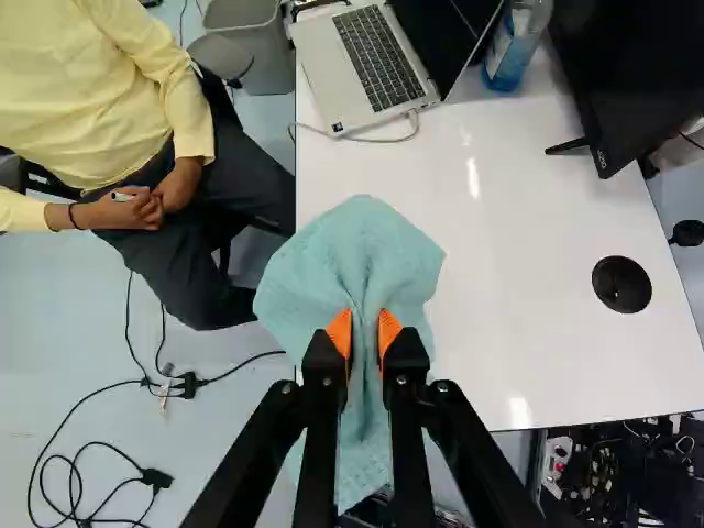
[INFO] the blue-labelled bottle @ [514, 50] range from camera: 0.42 m
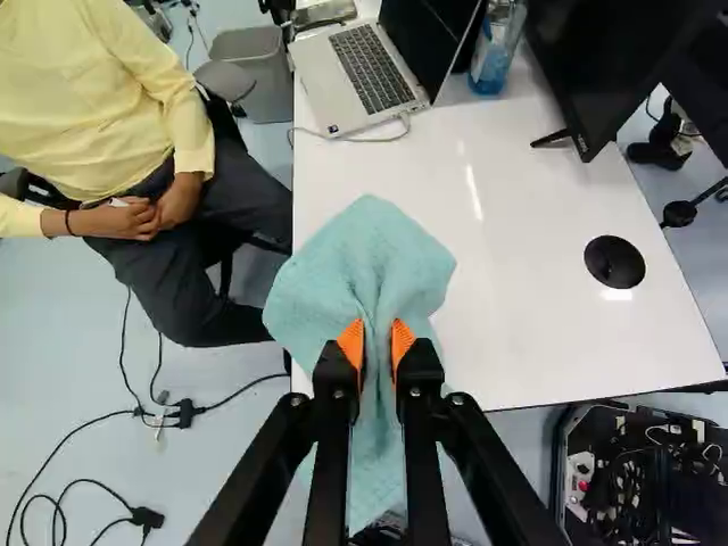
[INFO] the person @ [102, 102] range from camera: 0.58 m
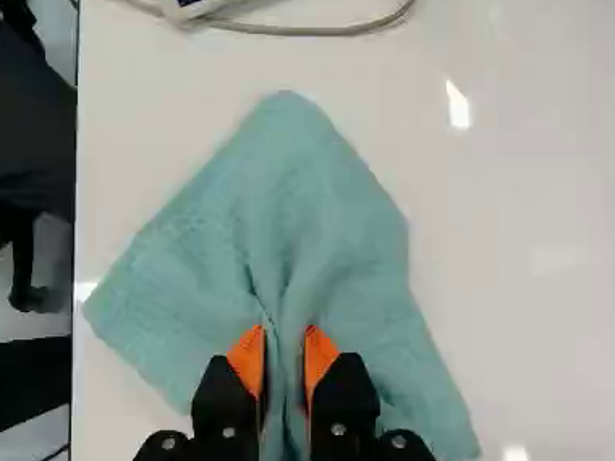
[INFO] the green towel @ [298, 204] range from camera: 0.21 m
